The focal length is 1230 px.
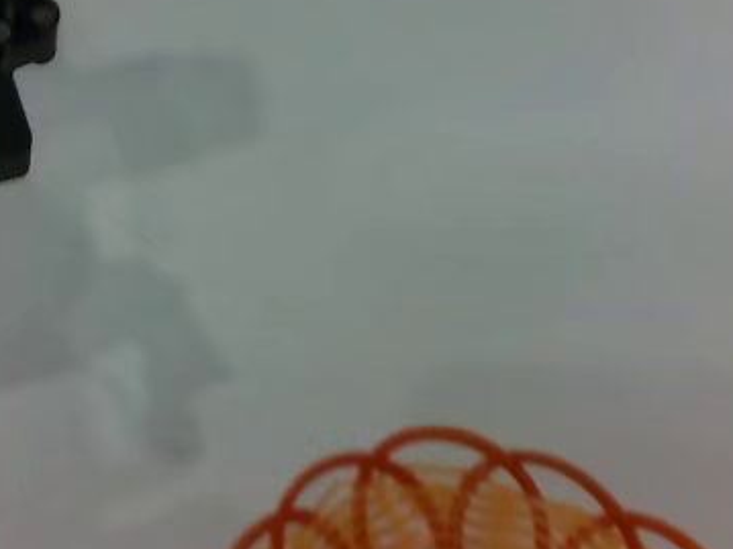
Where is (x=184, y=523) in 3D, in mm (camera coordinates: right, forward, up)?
(-53, 361, -73)

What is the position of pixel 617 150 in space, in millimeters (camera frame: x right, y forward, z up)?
(94, 470, 47)

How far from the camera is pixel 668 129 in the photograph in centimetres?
47.9

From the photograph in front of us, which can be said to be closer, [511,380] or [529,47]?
[511,380]

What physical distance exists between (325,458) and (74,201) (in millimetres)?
140

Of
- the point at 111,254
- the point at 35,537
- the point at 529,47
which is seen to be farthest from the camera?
the point at 529,47

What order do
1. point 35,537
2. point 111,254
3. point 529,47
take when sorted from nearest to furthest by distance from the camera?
point 35,537
point 111,254
point 529,47

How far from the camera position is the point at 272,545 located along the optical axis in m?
0.349

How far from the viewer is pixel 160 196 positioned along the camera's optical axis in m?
0.442

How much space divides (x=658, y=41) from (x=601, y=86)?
3.9 centimetres

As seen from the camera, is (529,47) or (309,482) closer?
(309,482)

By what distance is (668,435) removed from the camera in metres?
0.390

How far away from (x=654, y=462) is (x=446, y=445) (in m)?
0.064

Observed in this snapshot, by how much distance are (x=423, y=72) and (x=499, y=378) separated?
148mm

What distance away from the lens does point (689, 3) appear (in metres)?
0.530

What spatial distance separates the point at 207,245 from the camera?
429mm

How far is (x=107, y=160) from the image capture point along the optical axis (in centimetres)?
45.2

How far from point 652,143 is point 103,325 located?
21.7cm

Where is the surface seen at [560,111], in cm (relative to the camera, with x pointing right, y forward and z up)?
(7.5, 48.2, 6.3)

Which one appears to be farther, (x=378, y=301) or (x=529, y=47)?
(x=529, y=47)

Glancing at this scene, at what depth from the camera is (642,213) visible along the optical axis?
450 millimetres

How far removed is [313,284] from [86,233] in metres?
0.082

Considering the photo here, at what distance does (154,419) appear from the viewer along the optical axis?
38.3cm
